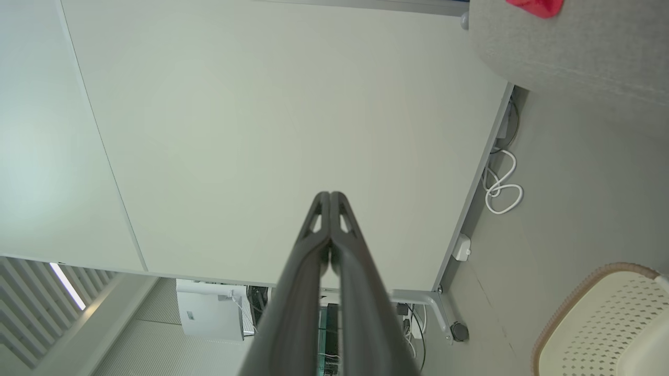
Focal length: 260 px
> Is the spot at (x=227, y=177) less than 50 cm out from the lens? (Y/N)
N
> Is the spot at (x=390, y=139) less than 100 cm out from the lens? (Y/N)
Y
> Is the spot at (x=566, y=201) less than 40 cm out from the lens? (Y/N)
N
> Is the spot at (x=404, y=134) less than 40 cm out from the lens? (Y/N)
N
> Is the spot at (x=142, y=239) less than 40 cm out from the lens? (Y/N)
N
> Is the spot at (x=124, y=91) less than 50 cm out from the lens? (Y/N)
N
